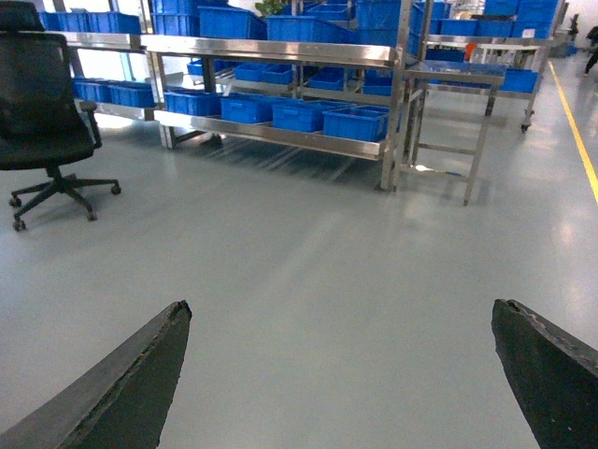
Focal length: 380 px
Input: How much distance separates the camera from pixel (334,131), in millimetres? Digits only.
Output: 2388
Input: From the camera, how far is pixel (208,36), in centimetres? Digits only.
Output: 242.4
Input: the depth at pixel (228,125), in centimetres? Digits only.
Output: 271.9
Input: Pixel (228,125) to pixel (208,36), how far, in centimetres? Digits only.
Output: 58.1
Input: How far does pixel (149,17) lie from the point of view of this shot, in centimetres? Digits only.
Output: 275.0
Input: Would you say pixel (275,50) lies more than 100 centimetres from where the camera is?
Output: Yes
